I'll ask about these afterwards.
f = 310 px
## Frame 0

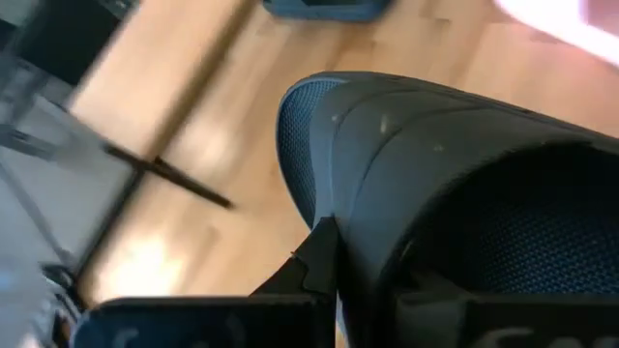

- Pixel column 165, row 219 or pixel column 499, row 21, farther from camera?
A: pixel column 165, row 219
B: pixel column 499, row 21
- A
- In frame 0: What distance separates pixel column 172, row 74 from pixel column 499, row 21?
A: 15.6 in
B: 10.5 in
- A
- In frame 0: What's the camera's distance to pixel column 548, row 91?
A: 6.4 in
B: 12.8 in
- B
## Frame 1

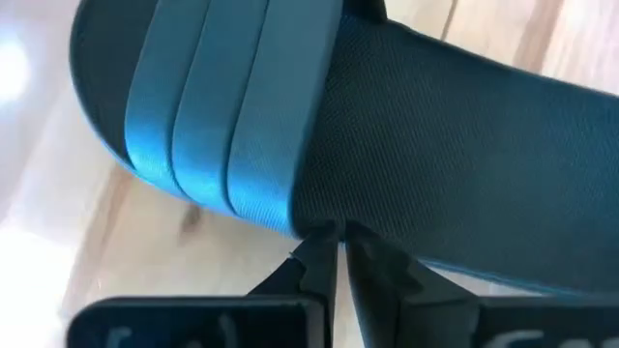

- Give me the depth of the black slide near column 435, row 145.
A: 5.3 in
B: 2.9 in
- A
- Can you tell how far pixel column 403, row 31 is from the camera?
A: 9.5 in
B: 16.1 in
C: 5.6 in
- C
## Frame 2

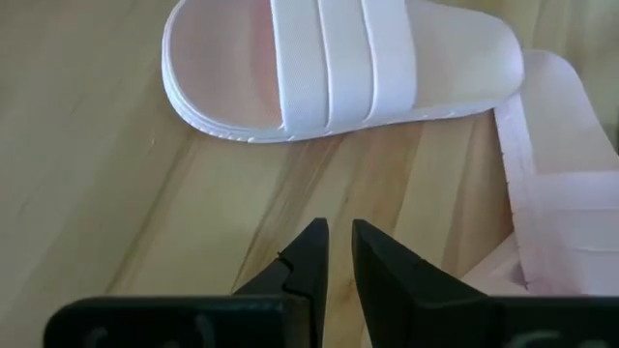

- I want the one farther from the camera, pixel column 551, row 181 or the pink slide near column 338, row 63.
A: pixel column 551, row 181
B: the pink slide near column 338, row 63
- A
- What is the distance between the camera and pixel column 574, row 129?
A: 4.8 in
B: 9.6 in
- B
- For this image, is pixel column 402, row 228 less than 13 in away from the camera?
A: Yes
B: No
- A
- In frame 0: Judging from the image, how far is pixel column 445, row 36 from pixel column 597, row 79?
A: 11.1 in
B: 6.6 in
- B
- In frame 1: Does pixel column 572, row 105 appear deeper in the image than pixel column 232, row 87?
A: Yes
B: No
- A
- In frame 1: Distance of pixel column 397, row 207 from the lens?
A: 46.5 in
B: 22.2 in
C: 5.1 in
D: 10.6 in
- C
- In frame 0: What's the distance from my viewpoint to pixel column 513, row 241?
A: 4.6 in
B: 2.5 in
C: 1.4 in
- A
